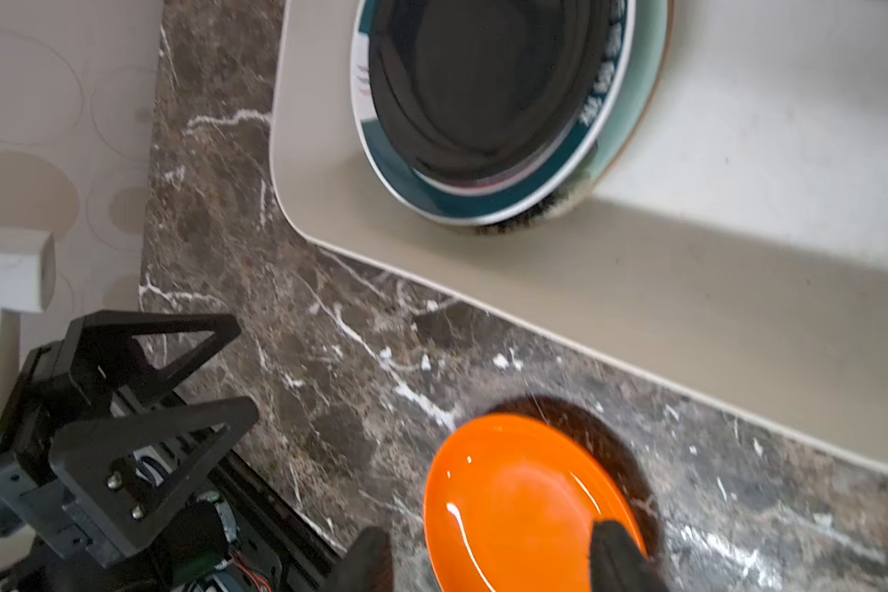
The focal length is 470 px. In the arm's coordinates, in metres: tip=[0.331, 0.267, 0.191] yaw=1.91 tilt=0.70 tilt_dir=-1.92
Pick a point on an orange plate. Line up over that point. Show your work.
Orange plate: at (517, 496)
Where the gripper would land: (672, 372)
Offset right in the image: about -0.093 m
Offset up in the image: about -0.086 m
Image right, in the arm's axes = (cos(yaw), sin(yaw)) = (cos(1.91), sin(1.91)) = (-0.333, 0.943)
Image up, in the arm's axes = (-sin(yaw), cos(yaw)) = (-0.943, -0.333)
Move = offset right * image right + offset up * image up = -0.093 * (-0.333, 0.943) + (-0.086) * (-0.943, -0.333) = (0.112, -0.059) m
Goal = tip + move = (0.331, 0.267) + (0.112, -0.059) = (0.443, 0.208) m
Distance to move = sqrt(0.112^2 + (-0.059)^2) = 0.127 m
Lined up before the move (within 0.02 m)? 0.127 >= 0.02, so no
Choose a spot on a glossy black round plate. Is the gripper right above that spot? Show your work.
Glossy black round plate: at (489, 23)
Where the gripper would land: (672, 372)
Offset right in the image: about -0.095 m
Offset up in the image: about 0.180 m
Image right, in the arm's axes = (cos(yaw), sin(yaw)) = (cos(1.91), sin(1.91)) = (-0.333, 0.943)
Image up, in the arm's axes = (-sin(yaw), cos(yaw)) = (-0.943, -0.333)
Move = offset right * image right + offset up * image up = -0.095 * (-0.333, 0.943) + 0.180 * (-0.943, -0.333) = (-0.138, -0.150) m
Goal = tip + move = (0.331, 0.267) + (-0.138, -0.150) = (0.193, 0.117) m
Distance to move = sqrt((-0.138)^2 + (-0.150)^2) = 0.204 m
Lined up (within 0.02 m)? 0.204 >= 0.02, so no
